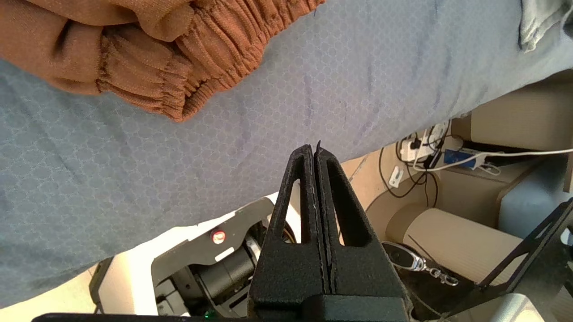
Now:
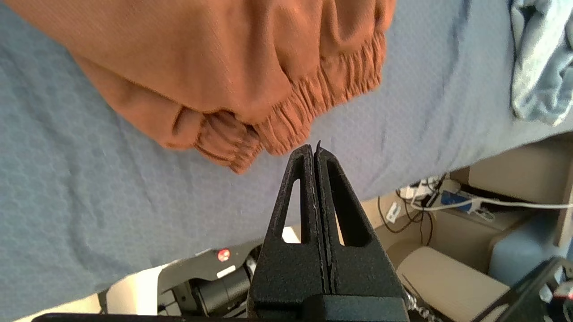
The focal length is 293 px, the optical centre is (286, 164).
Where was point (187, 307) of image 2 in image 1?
[192, 295]
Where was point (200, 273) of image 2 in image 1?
[196, 259]
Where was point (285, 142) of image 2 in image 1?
[228, 67]
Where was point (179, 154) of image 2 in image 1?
[100, 105]
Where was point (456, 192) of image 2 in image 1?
[458, 150]
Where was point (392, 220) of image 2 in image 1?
[395, 185]
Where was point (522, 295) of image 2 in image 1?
[543, 241]
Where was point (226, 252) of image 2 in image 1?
[221, 234]
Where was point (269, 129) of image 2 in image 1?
[198, 45]
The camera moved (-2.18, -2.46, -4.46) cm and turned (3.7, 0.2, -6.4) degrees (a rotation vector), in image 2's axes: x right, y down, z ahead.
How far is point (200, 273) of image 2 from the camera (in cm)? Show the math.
Same point in image 1: (196, 259)
Lens distortion: small
Corrected for the turn = (196, 259) rotated by (-3.7, -0.2, 6.4) degrees = (182, 269)
Parallax in x = 182 − 200 = -18 px
Pixels from centre = 182 − 286 = -104 px
Depth = (focal length × move right − pixels from centre × move ahead) ÷ parallax = (293 × (-2.18) − (-104) × (-4.46)) ÷ (-18) = (-638.74 − 463.84) ÷ (-18) = -1102.58 ÷ (-18) = 61.3 cm
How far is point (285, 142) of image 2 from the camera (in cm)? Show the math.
Same point in image 1: (228, 67)
Lens distortion: small
Corrected for the turn = (228, 67) rotated by (-3.7, -0.2, 6.4) degrees = (238, 82)
Parallax in y = 82 − 142 = -60 px
Pixels from centre = 82 − 164 = -82 px
Depth = (focal length × move down − pixels from centre × move ahead) ÷ parallax = (293 × (-2.46) − (-82) × (-4.46)) ÷ (-60) = (-720.78 − 365.72) ÷ (-60) = -1086.5 ÷ (-60) = 18.1 cm
